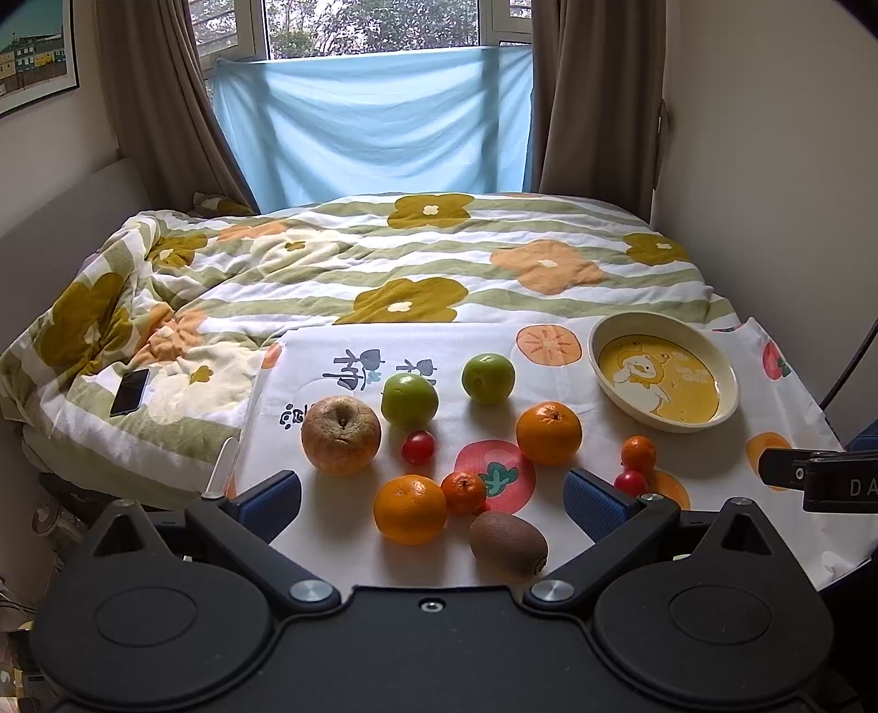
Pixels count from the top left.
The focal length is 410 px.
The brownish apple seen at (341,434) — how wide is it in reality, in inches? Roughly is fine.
3 in
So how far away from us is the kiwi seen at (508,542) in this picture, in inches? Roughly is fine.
11 in
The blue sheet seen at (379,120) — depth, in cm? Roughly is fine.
138 cm
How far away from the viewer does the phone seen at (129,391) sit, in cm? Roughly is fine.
70 cm
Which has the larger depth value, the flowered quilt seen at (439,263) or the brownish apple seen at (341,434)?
The flowered quilt
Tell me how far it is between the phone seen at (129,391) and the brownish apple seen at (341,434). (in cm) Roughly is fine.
69 cm
